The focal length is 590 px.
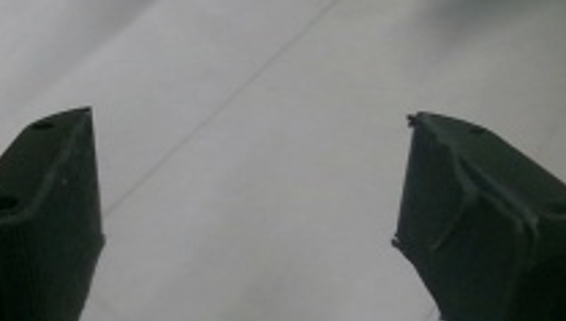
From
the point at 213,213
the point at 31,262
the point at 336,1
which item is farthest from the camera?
the point at 336,1

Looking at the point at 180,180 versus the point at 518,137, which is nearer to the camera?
the point at 180,180

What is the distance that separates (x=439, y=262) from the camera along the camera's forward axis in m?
0.104

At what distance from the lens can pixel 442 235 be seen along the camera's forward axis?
10.1 centimetres

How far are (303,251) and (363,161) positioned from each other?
0.127ft

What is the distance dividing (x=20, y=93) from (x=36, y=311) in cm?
14.2

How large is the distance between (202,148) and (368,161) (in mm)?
54

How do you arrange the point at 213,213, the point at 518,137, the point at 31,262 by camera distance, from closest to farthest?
the point at 31,262
the point at 213,213
the point at 518,137

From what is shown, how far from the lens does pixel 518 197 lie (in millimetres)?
86

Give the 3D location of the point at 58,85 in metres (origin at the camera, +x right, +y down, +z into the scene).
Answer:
(-0.079, -0.026, 0.203)

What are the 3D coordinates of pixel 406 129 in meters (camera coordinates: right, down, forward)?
(0.041, -0.010, 0.206)

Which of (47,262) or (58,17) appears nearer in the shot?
(47,262)

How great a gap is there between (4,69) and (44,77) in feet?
0.052

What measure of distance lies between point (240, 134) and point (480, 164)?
11.2 cm

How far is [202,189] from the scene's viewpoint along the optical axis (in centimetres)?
18.5

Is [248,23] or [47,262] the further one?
[248,23]

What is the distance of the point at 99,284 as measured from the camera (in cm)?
16.3

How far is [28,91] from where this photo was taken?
20.0cm

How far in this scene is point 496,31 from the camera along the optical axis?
0.237 m

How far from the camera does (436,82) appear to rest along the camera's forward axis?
0.718ft

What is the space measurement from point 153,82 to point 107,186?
1.76 inches

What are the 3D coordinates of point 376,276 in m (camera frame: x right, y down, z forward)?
(0.027, 0.034, 0.174)

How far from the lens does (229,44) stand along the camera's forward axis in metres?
0.221
